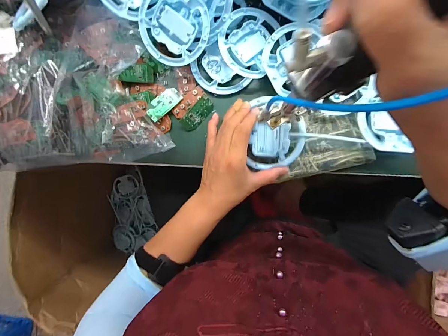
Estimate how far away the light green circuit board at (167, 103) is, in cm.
41.6
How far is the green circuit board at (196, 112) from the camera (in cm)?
40.8
